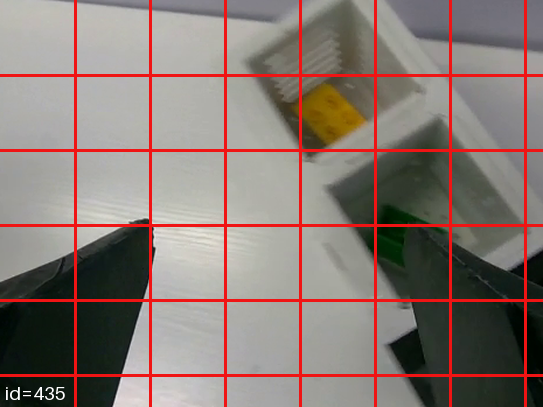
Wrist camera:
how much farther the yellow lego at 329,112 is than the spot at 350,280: 8.2 centimetres.
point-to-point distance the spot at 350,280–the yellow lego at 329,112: 13.3 centimetres.
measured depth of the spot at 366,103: 36.3 centimetres.
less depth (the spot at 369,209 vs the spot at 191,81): The spot at 369,209.
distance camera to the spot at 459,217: 33.2 centimetres.
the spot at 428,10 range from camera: 34.9 centimetres.
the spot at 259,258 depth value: 38.2 centimetres.
